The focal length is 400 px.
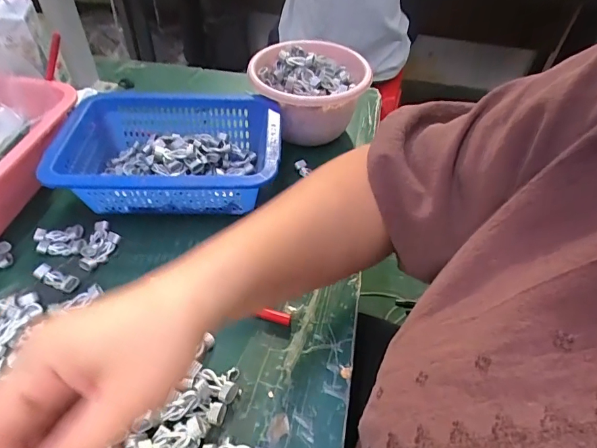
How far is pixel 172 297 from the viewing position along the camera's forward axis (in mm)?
197

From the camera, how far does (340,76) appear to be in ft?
1.595

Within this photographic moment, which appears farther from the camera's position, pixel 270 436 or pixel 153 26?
pixel 153 26

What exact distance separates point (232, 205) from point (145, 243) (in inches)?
3.83

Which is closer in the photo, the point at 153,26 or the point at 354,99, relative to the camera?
the point at 354,99

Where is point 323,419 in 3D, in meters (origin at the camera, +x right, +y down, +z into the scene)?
(0.019, 0.147, 0.304)

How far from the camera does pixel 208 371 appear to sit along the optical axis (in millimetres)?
320

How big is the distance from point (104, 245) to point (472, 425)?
0.357 meters

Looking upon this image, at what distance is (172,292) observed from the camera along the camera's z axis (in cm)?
19.8

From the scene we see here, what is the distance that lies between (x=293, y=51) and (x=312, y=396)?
38.0cm

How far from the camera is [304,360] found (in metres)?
0.334

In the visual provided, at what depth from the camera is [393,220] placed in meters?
0.280

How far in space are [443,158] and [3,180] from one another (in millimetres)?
387

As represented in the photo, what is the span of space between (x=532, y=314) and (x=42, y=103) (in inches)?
19.82

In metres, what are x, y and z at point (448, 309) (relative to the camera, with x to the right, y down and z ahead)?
(0.080, 0.046, 0.215)

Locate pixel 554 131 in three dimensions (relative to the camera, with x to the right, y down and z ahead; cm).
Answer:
(12.4, -4.5, 19.6)

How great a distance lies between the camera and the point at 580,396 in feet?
0.494

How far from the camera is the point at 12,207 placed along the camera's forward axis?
39.7cm

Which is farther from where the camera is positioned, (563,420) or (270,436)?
(270,436)

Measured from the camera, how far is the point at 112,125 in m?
0.468

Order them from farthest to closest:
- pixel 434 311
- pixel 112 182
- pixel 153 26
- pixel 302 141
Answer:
pixel 153 26, pixel 302 141, pixel 112 182, pixel 434 311

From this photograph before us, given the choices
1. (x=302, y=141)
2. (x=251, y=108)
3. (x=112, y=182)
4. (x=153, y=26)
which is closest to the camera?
(x=112, y=182)

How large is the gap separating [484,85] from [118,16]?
5.087 feet
